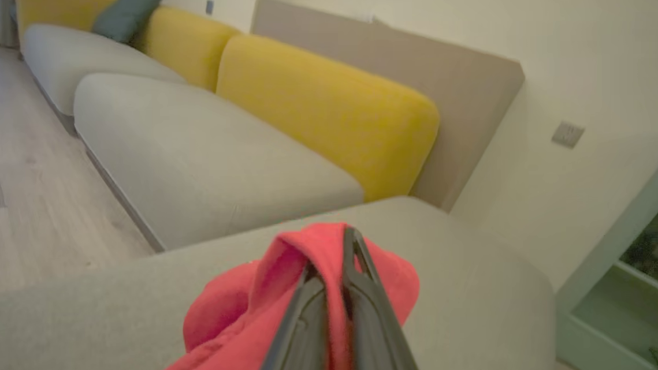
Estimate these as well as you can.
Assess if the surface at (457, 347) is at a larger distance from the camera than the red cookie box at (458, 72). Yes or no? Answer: I don't see any red cookie box in this image.
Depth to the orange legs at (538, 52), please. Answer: I don't see the orange legs anywhere in the frame.
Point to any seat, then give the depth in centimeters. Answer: (487, 307), 49.9 cm
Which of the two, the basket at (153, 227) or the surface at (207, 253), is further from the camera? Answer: I can't spot any basket.
